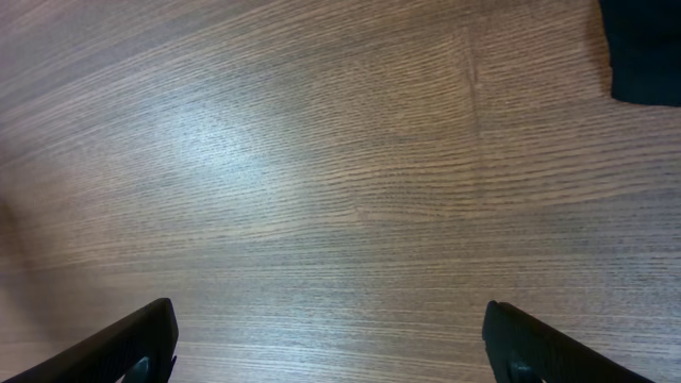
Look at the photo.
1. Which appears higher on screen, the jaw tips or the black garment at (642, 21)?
the black garment at (642, 21)
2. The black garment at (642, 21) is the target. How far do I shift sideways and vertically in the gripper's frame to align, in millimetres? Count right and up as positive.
137, 76
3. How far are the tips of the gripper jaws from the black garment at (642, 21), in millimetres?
187
